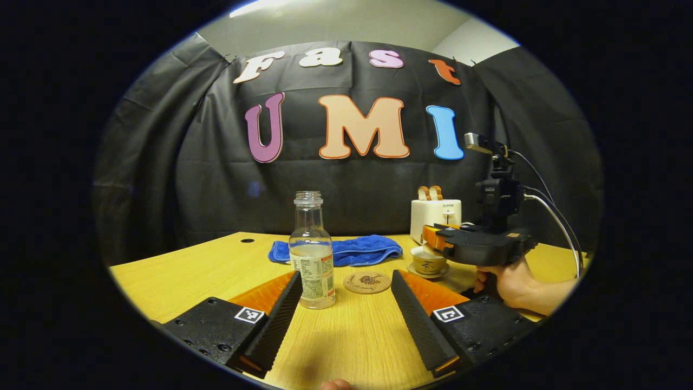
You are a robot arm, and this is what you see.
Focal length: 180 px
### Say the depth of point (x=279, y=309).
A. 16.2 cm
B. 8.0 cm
B.

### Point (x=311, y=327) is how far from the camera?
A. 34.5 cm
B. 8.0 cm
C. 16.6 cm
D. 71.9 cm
C.

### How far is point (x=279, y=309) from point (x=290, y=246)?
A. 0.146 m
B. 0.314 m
A.

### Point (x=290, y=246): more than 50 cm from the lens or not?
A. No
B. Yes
A.

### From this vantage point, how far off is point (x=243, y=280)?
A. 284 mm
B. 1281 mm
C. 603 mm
A.

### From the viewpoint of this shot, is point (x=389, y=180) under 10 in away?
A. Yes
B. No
B.

